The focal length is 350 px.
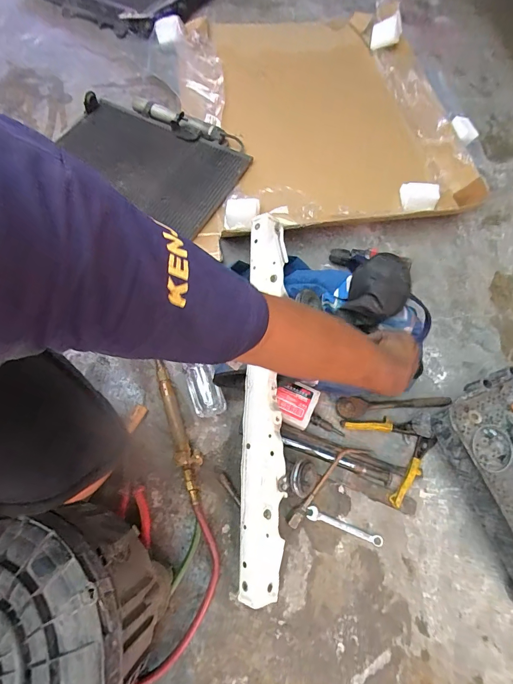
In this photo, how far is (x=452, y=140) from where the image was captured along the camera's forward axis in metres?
1.024

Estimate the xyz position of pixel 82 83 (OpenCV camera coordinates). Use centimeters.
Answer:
(-54.1, -80.3, 110.1)

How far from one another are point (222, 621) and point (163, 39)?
1.579 m

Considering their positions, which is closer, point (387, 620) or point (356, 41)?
point (387, 620)

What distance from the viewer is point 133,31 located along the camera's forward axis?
1185 mm

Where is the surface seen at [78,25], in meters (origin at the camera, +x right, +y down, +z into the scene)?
(-0.600, -1.066, 1.196)

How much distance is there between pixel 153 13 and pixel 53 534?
1.488 m

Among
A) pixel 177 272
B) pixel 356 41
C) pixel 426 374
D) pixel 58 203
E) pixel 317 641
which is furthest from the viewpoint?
pixel 356 41

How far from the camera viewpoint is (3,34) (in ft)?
4.039

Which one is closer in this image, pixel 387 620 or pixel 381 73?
pixel 387 620

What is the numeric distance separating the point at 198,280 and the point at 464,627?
756 mm

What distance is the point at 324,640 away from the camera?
60.0 centimetres

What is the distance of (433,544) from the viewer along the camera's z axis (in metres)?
0.666

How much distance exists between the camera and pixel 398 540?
66.5 cm

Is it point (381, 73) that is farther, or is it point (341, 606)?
point (381, 73)

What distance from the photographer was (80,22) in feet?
3.976

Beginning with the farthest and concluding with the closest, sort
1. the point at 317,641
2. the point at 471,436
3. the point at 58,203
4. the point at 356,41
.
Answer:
the point at 356,41 > the point at 471,436 > the point at 317,641 > the point at 58,203

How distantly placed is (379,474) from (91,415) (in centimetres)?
55.7

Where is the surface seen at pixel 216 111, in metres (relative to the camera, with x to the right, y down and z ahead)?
(-0.115, -0.659, 1.015)

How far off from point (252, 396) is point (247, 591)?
0.330 metres

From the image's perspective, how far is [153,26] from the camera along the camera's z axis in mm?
1145

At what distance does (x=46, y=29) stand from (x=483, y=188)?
1500 mm

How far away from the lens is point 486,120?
1.270m
